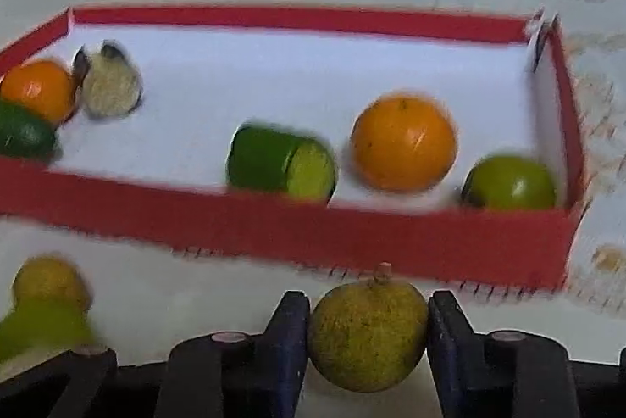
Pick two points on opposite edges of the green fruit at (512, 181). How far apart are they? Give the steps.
Real size: about 3.2 cm
Opposite edges: (465, 181), (553, 181)
Apparent size = 553 - 465 = 88 px
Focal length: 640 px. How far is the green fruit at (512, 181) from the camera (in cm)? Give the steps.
Distance = focal length * real size / apparent size = 640 * 3.2 / 88 = 23.3 cm
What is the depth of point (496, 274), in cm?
20.9
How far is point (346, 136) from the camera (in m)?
0.301
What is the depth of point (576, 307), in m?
0.207
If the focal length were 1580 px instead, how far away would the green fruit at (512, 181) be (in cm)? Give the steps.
Distance = focal length * real size / apparent size = 1580 * 3.2 / 88 = 57.5 cm
